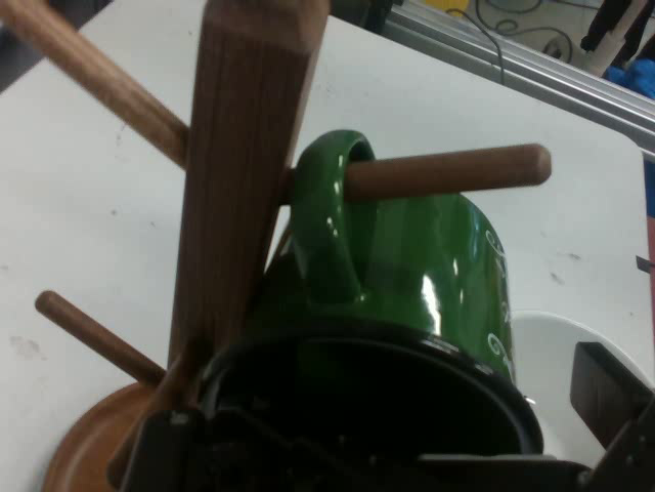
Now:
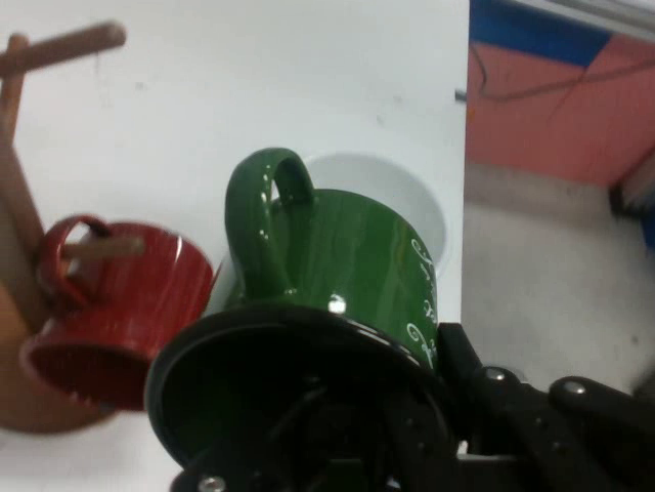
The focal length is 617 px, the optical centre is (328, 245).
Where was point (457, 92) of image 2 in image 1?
[639, 260]
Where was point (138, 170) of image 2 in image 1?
hidden
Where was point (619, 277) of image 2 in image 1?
out of view
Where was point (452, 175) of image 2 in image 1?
[643, 355]
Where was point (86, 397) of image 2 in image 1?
out of view
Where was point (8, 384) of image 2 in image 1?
out of view
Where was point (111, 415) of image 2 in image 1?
out of view
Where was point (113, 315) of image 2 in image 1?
out of view
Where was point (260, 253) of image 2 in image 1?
moved
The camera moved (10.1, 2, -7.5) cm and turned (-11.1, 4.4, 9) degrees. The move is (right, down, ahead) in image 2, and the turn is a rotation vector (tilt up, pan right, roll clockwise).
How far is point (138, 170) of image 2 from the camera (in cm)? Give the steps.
In image 1: hidden, so can't triangulate
Depth by eye: about 54.9 cm
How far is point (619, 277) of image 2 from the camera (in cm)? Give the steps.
In image 1: out of view, so can't triangulate
Depth by eye: about 148.7 cm
